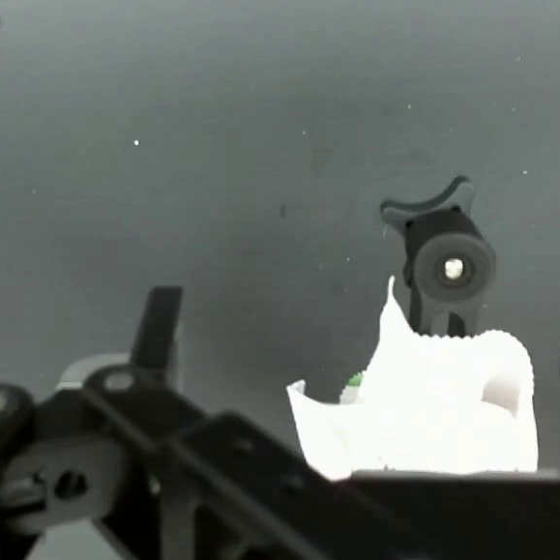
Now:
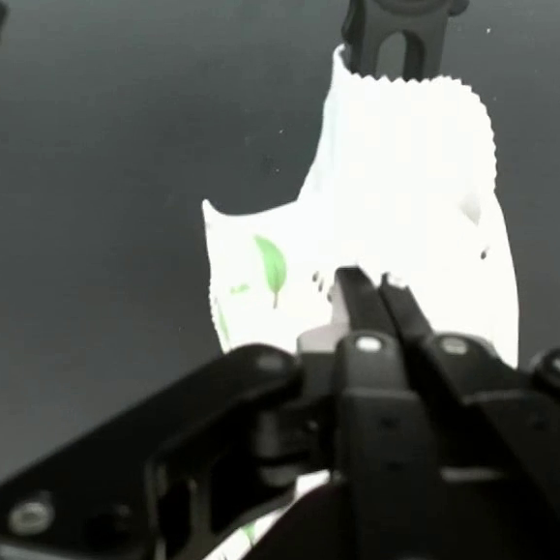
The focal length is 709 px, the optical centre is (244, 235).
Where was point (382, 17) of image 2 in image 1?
[432, 302]
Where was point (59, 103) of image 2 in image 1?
[158, 241]
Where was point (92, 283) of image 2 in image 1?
[189, 383]
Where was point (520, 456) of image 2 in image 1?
on the gripper
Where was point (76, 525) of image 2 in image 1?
on the gripper
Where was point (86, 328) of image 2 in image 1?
hidden
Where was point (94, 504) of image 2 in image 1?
on the gripper
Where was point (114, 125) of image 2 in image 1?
[205, 256]
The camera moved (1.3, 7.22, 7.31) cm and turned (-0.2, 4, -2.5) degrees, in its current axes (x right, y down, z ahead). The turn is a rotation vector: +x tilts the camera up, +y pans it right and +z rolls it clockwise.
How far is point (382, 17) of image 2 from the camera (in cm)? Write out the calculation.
Same point in image 1: (432, 302)
Lens distortion: small
Corrected for the turn = (432, 302) rotated by (0.2, -4, 2.5) degrees = (377, 305)
Parallax in y = 305 - 17 = 288 px
Pixels from centre = 305 - 235 = 70 px
Depth = (focal length × move down - pixels from centre × move ahead) / parallax = (709 × 7.22 - 70 × 7.31) / 288 = (5118.98 - 511.7) / 288 = 4607.28 / 288 = 16.0 cm
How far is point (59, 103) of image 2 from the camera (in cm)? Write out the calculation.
Same point in image 1: (158, 241)
Lens distortion: small
Corrected for the turn = (158, 241) rotated by (0.2, -4, 2.5) degrees = (107, 234)
Parallax in y = 234 - 103 = 131 px
Pixels from centre = 234 - 235 = -1 px
Depth = (focal length × move down - pixels from centre × move ahead) / parallax = (709 × 7.22 - (-1) × 7.31) / 131 = (5118.98 - (-7.31)) / 131 = 5126.29 / 131 = 39.1 cm
